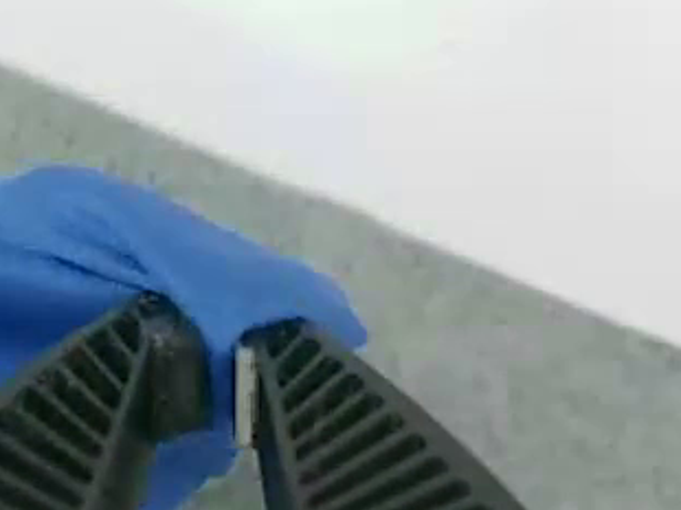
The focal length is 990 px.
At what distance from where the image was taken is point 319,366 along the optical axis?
0.118 metres

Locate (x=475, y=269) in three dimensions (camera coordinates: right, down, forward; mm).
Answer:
(79, 8, 588)

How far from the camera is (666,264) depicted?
58.9cm

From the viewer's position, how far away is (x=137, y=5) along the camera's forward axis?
0.507 metres

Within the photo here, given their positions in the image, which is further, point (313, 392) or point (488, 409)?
point (488, 409)

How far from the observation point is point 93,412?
0.110 m

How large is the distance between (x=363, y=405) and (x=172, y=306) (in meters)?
0.034

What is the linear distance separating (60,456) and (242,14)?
42.9cm

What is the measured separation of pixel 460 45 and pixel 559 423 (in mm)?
208

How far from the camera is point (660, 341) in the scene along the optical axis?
2.016 feet

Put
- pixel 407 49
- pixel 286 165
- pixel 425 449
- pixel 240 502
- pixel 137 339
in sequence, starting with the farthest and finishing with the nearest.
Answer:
pixel 286 165, pixel 407 49, pixel 240 502, pixel 137 339, pixel 425 449

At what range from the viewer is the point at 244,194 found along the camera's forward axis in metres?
0.549

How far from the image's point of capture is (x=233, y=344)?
127mm

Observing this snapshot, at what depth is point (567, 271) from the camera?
600 millimetres

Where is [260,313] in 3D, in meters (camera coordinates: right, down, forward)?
(-0.011, 0.008, 0.132)

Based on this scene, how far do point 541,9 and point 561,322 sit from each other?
0.637 ft

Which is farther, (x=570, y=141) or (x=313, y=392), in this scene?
(x=570, y=141)

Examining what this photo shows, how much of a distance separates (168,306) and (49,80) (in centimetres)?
44.8

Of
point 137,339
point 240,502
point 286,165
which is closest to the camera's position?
point 137,339

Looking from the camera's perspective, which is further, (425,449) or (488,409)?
(488,409)

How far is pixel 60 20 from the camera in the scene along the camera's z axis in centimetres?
52.0

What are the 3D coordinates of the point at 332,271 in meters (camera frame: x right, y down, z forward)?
(-0.004, 0.009, 0.543)

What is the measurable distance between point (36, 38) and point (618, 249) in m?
0.351
